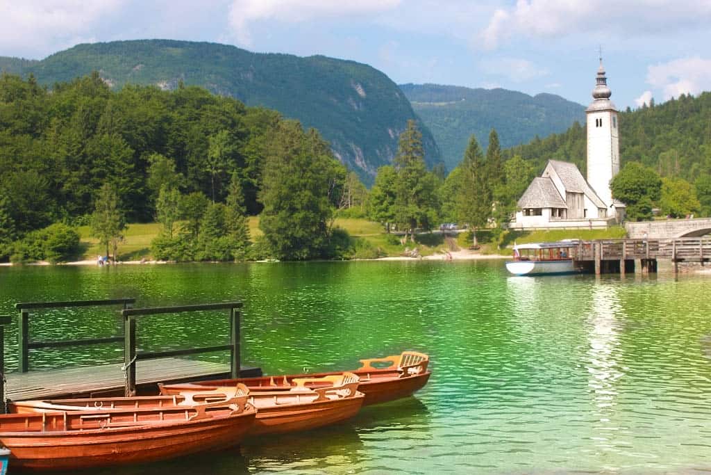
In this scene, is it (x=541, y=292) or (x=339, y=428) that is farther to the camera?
(x=541, y=292)

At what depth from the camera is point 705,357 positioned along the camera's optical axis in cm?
2933

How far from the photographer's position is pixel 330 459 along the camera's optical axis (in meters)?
17.9

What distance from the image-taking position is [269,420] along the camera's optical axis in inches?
747

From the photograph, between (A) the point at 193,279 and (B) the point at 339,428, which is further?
(A) the point at 193,279

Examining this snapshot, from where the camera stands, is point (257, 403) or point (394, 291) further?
point (394, 291)

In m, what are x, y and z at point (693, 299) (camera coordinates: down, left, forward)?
(3.93, -21.53, 50.50)

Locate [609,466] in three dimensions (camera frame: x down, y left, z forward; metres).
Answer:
(4.90, -5.44, 17.02)

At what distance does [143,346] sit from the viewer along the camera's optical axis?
33875 millimetres

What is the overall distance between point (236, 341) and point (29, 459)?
7.22m

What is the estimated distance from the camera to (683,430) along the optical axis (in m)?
19.6

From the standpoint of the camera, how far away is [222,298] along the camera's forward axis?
5459cm

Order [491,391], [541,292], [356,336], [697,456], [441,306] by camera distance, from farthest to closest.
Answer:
1. [541,292]
2. [441,306]
3. [356,336]
4. [491,391]
5. [697,456]

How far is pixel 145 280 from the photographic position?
73562 millimetres

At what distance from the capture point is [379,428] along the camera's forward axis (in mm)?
20516

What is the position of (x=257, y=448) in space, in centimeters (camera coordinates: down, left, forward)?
(501, 233, 1884)

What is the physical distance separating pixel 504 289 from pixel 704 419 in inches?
1606

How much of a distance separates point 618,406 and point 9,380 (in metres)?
16.6

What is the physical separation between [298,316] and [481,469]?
2797 centimetres

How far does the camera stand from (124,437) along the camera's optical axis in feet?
54.4

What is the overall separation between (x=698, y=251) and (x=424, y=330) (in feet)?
159

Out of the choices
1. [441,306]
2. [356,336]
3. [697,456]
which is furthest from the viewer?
[441,306]

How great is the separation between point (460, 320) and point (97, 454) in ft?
89.5
